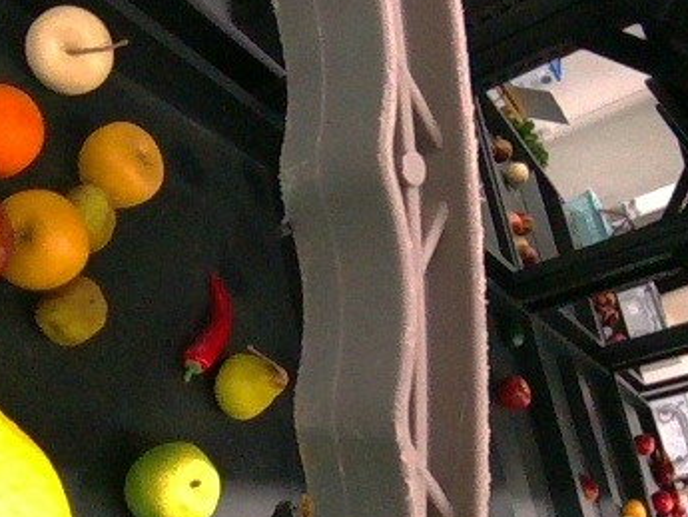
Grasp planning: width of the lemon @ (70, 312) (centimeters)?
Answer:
5.9 centimetres
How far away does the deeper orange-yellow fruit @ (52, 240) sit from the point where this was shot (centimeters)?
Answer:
63.1 centimetres
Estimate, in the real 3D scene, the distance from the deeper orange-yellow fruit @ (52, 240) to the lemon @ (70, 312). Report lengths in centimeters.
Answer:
6.5 centimetres
